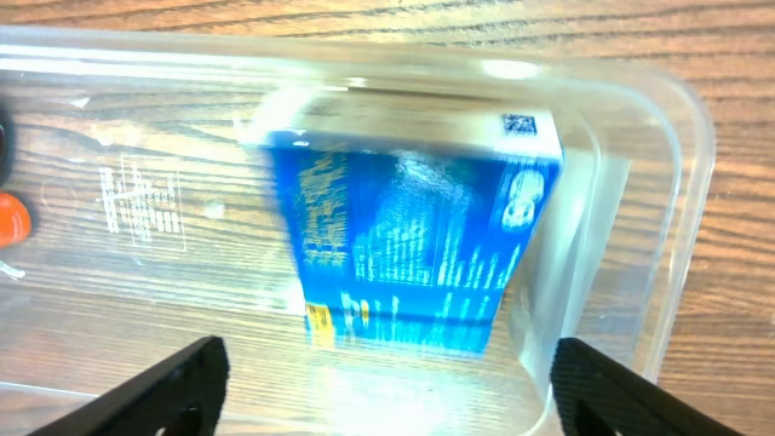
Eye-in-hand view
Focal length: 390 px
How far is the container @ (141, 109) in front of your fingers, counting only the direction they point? 12.3 cm.
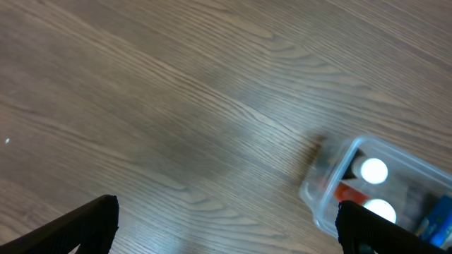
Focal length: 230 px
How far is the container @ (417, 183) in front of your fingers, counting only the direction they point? 23.0 cm.
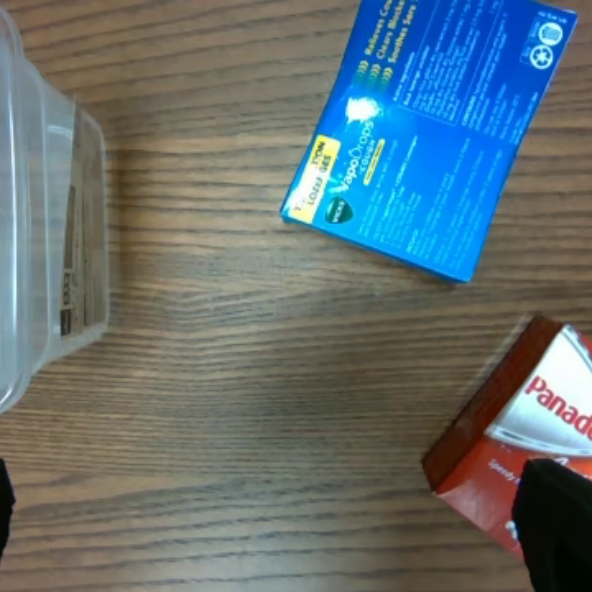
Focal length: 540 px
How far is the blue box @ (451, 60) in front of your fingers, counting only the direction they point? 15.7 cm.
